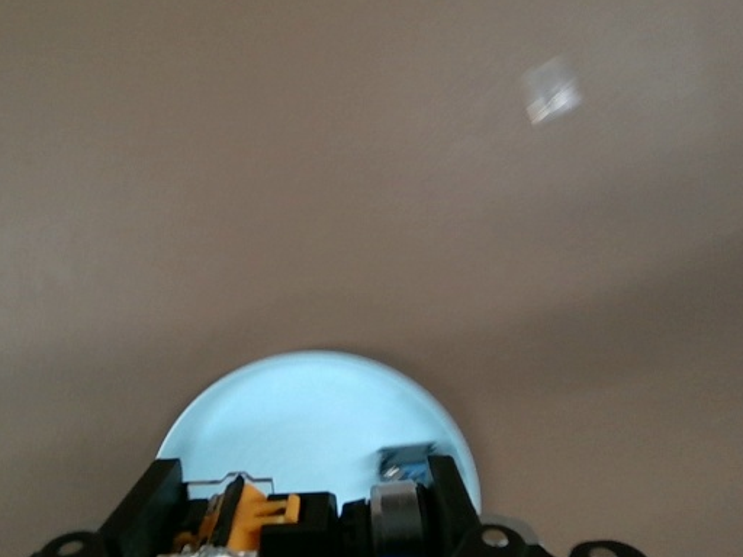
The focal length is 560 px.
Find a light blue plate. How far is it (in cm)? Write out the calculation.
Position in the image: (301, 419)
Opposite edges: (191, 404), (467, 448)
Apparent size = sqrt((467 - 191)**2 + (448 - 404)**2) = 279 px
True size ~ 15.3 cm
Distance = focal length * true size / apparent size = 560 * 15.3 / 279 = 30.7 cm
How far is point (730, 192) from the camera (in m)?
0.320
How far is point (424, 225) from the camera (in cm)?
31.8
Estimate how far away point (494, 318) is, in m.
0.322
